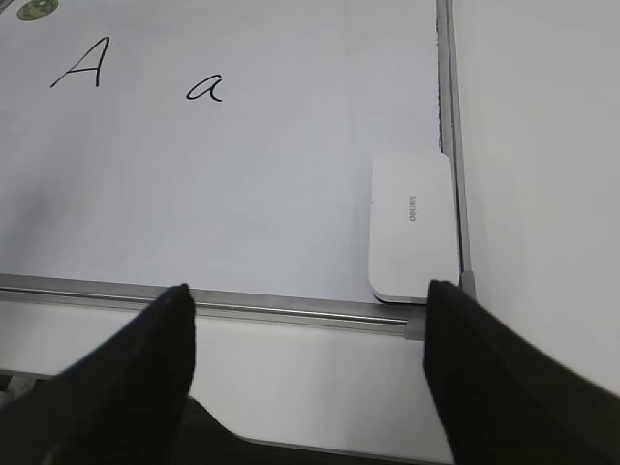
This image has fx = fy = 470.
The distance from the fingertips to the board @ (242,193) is 315 millimetres.
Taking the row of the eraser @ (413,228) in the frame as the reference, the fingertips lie below it.
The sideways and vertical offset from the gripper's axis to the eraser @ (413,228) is 81 millimetres right and 79 millimetres down.
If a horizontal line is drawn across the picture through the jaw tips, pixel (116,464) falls below it.
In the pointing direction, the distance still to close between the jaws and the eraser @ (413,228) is 210 millimetres.
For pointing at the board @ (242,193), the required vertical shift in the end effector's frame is down.
